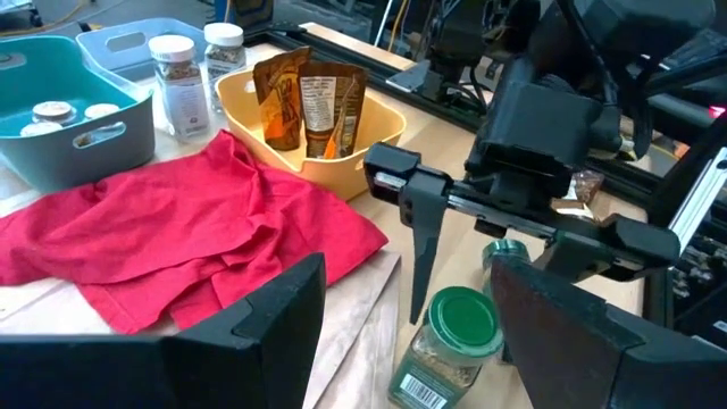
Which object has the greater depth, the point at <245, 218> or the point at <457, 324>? The point at <245, 218>
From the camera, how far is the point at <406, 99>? 62.7 centimeters
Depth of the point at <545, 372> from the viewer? 7.7 centimeters
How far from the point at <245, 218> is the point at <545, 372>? 31.7 centimeters
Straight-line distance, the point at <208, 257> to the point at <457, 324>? 21.3 centimeters
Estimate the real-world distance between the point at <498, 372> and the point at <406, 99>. 45.9 centimeters
